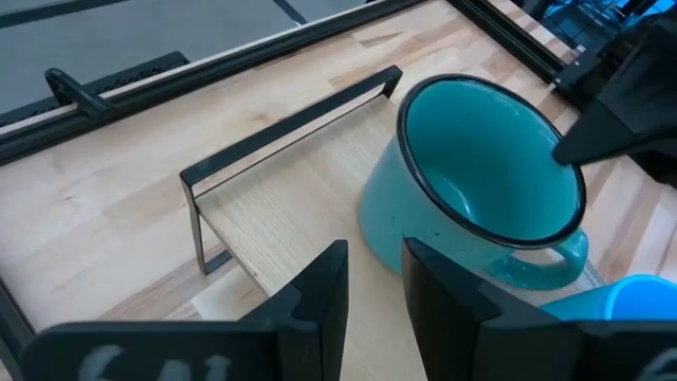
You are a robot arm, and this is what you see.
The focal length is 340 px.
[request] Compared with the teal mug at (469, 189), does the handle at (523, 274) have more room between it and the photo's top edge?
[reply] yes
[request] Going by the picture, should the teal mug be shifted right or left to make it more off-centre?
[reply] right
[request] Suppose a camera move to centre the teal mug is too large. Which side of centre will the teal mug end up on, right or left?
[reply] left
